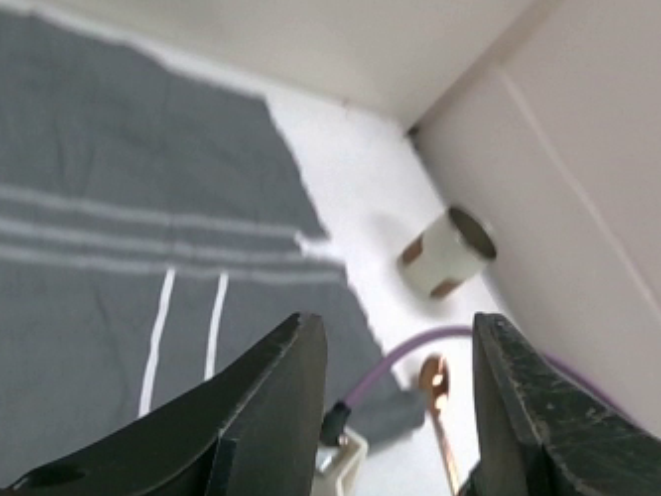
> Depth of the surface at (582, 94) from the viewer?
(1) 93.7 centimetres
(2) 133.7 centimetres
1
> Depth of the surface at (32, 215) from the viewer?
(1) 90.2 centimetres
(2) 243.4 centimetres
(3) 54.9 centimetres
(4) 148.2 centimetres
3
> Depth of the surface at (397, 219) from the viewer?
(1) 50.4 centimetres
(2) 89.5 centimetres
2
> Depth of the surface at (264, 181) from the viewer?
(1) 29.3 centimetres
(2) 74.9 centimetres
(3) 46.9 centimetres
2
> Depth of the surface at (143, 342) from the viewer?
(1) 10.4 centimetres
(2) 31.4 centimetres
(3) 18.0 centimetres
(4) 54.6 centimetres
4
